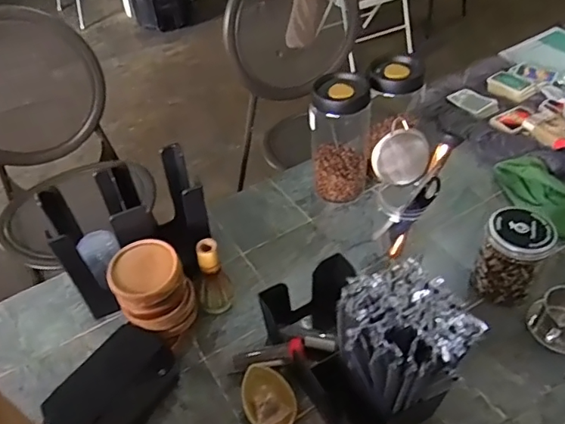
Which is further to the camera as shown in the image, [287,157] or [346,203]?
[287,157]

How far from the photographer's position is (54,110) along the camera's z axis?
8.272 feet

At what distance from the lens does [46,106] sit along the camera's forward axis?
2495 millimetres

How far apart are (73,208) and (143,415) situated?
964mm

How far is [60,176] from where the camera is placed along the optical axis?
1459mm

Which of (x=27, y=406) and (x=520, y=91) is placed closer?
(x=27, y=406)

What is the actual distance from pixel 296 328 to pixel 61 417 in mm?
346

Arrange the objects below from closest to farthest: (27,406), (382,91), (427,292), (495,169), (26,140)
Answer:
(427,292) < (27,406) < (382,91) < (495,169) < (26,140)

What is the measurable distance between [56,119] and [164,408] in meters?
2.24

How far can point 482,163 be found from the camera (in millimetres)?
1046

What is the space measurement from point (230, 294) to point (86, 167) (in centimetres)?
92.2

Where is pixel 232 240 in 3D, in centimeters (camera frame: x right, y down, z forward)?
(-9.4, 5.3, 92.5)

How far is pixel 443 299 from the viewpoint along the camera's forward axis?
1.792 feet

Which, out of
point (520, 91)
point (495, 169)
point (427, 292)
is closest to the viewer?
point (427, 292)

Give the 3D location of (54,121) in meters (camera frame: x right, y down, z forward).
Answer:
(-1.204, -0.477, 2.532)

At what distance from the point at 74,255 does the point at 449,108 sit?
878mm

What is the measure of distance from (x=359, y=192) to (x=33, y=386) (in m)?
0.66

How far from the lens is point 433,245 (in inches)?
36.43

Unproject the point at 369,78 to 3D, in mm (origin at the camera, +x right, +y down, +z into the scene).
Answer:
(154, -238, 892)

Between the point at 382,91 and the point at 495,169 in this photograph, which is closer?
the point at 382,91

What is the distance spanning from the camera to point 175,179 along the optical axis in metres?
0.83

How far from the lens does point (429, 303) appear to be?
54.4cm

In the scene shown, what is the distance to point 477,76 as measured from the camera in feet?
3.96
